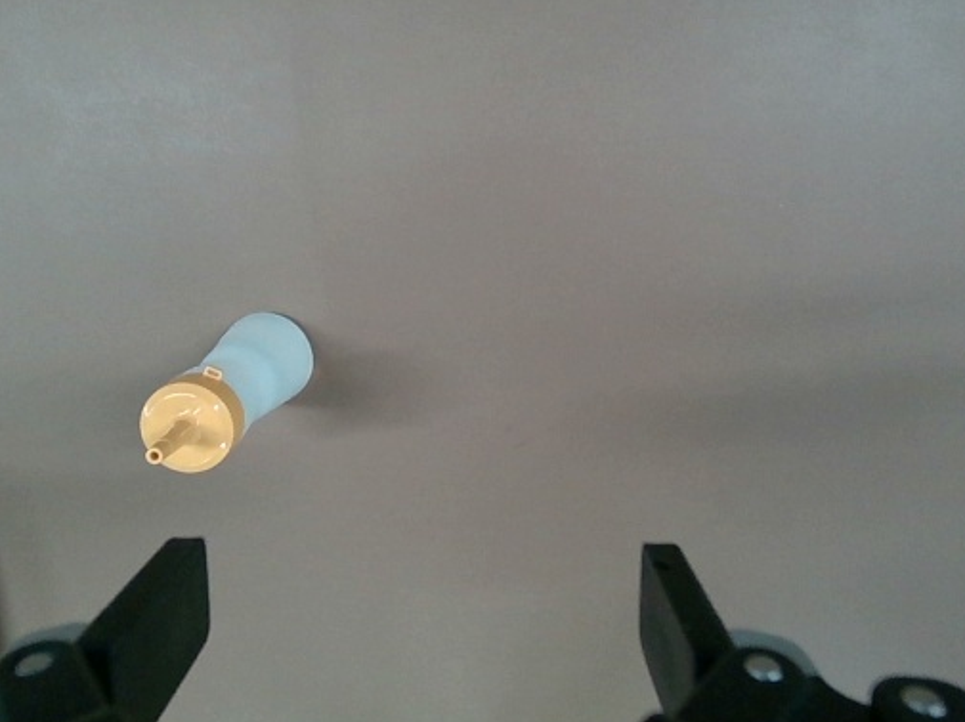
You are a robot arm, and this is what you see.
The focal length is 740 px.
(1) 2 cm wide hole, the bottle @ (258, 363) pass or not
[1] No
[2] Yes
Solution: 1
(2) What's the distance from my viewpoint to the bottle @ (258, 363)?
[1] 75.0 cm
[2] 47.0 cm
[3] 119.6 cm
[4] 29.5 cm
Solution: 2
